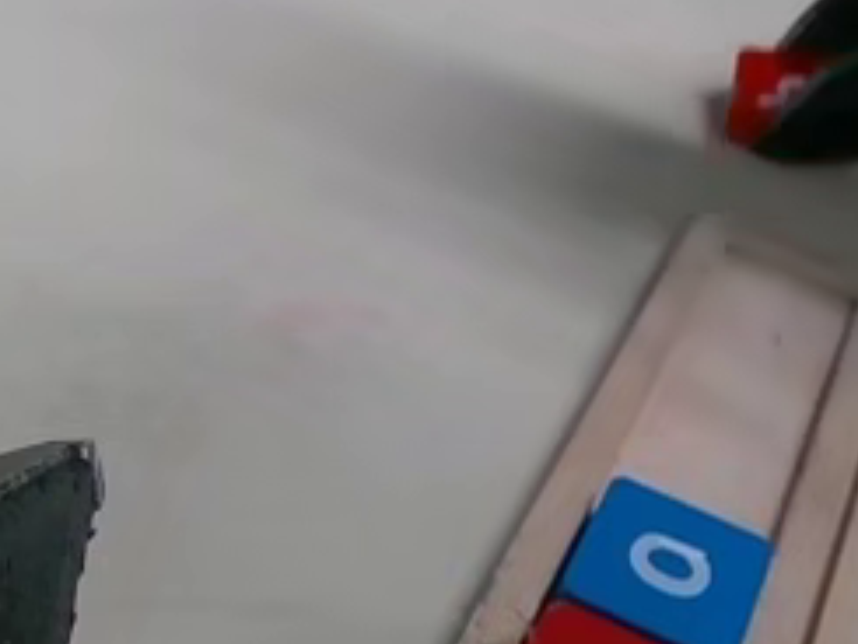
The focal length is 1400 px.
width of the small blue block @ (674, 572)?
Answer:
~3.1 centimeters
